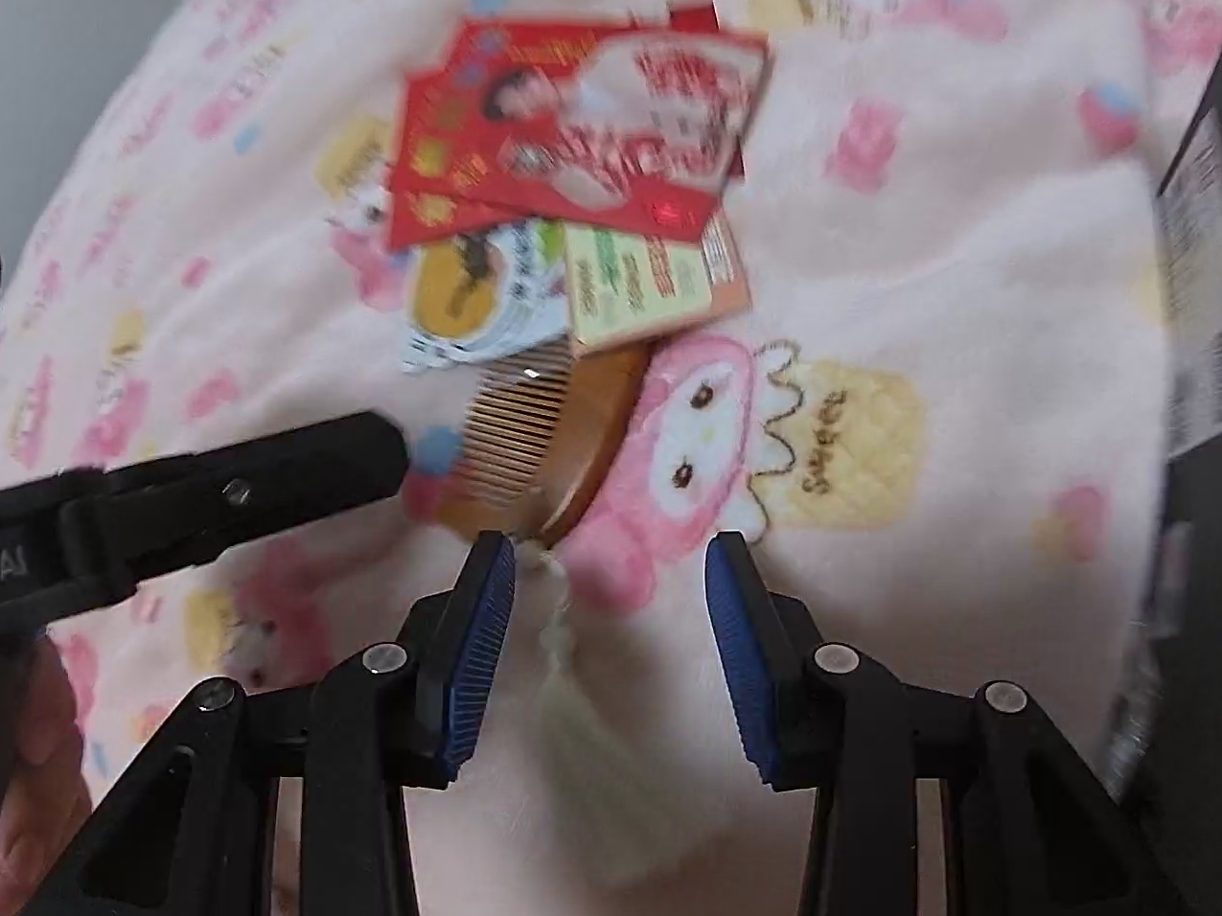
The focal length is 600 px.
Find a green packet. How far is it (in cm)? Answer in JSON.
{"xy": [629, 285], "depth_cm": 17.0}
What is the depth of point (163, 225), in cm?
27.9
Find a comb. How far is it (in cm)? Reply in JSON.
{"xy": [544, 431], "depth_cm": 16.3}
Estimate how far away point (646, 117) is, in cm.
18.2
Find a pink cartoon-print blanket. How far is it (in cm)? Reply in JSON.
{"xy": [928, 423], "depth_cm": 12.9}
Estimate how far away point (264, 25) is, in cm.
34.6
